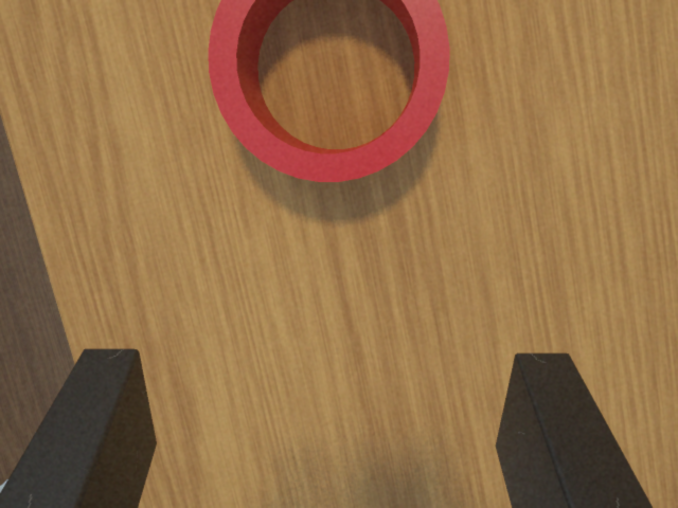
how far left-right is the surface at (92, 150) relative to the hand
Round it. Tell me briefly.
It comes to 12 centimetres left.

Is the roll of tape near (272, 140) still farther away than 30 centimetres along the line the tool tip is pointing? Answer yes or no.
No.

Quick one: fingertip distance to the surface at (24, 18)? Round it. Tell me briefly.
Approximately 30 centimetres.

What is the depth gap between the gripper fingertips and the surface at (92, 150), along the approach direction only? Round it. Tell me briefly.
Around 23 centimetres to go.

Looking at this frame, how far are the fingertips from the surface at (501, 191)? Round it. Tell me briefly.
Approximately 24 centimetres.

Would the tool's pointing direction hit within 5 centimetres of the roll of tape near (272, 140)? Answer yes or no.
Yes.

